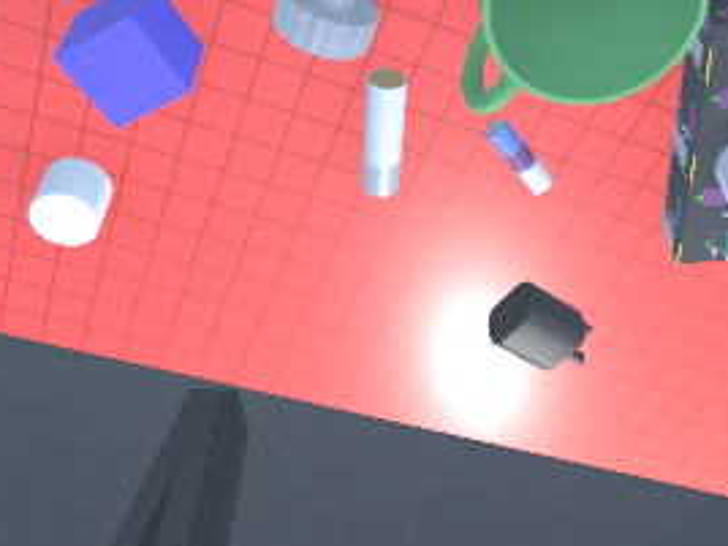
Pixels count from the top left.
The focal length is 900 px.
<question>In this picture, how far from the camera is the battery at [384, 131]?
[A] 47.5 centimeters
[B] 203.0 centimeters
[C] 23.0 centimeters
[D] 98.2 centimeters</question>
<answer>A</answer>
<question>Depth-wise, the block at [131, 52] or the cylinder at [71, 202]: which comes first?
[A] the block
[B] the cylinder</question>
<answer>A</answer>
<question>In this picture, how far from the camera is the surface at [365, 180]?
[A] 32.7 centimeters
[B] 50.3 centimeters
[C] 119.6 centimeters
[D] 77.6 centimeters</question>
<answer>B</answer>
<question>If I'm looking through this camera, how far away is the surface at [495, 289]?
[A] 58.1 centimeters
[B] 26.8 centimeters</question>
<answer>A</answer>
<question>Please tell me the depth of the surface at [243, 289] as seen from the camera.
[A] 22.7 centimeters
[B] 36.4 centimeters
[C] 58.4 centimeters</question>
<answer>C</answer>
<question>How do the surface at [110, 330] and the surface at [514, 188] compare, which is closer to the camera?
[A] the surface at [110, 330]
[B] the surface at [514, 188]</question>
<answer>B</answer>
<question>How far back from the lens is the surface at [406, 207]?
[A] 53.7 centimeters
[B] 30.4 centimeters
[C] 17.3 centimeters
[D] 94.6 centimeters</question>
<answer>A</answer>
